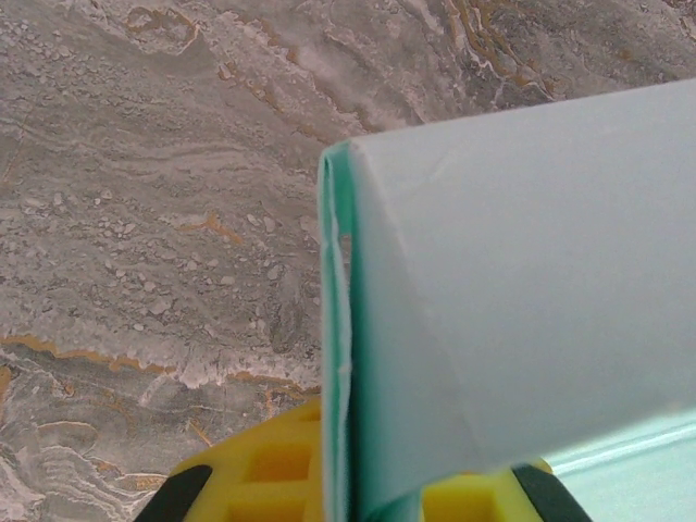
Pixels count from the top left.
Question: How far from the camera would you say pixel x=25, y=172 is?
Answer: 0.130 m or so.

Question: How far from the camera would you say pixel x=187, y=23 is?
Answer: 0.146 m or so.

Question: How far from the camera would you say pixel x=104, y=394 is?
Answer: 0.133 m or so.

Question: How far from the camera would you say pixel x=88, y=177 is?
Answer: 0.135 m or so.

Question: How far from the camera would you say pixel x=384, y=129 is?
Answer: 0.164 m or so.

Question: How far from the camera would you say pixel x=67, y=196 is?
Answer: 0.133 m or so.

